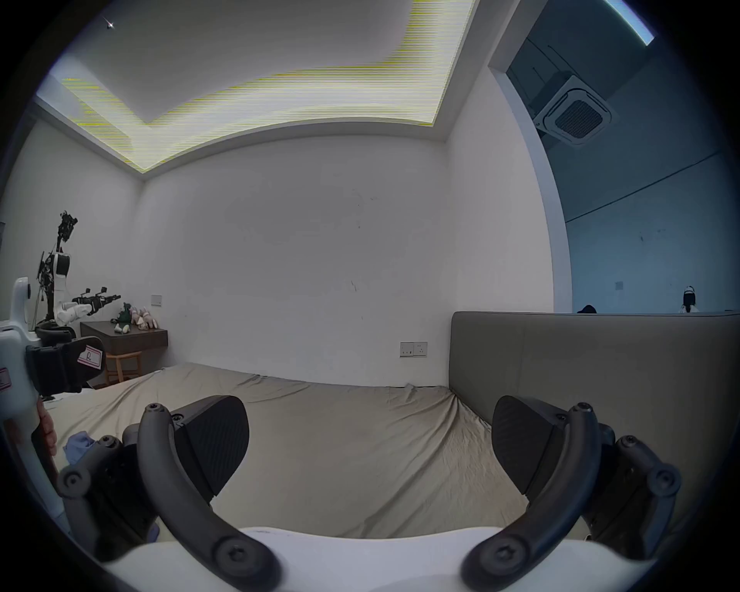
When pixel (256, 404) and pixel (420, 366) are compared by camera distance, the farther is pixel (420, 366).
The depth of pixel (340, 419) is 88 cm.
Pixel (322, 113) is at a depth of 127 cm.
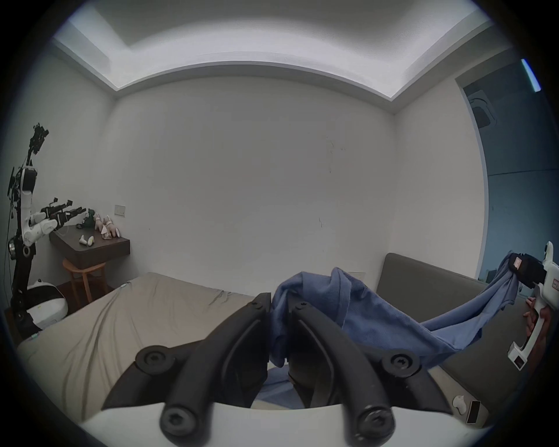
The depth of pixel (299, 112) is 113 cm.
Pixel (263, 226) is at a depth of 117 cm.
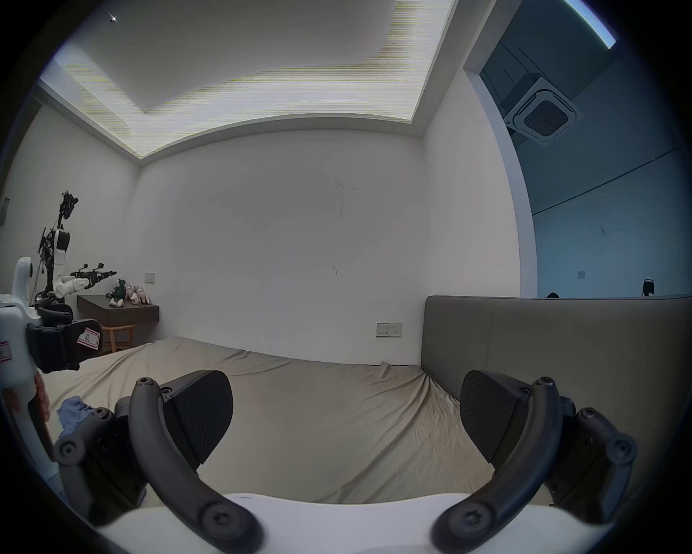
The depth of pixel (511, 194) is 57 cm.
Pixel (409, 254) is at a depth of 140 cm.
